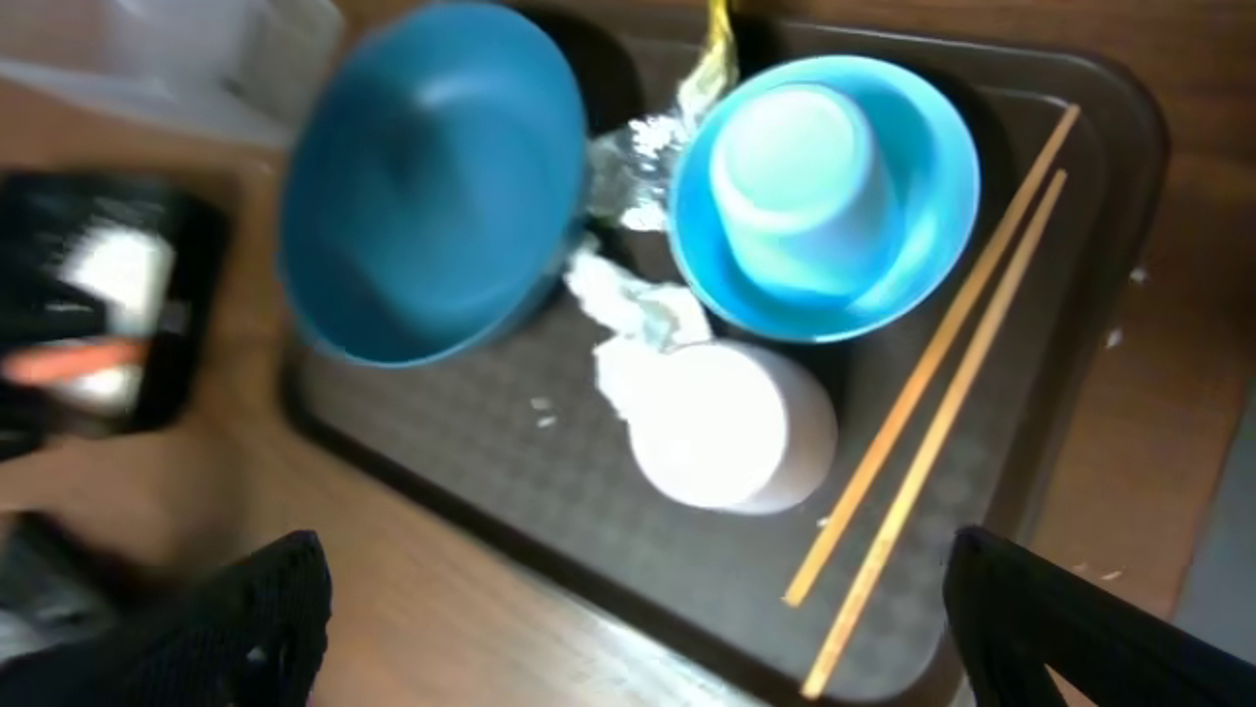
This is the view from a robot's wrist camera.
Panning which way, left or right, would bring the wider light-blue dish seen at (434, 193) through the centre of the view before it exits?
left
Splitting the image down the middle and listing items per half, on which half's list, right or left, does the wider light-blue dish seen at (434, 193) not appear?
right
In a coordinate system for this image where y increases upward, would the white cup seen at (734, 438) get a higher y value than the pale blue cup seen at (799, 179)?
no
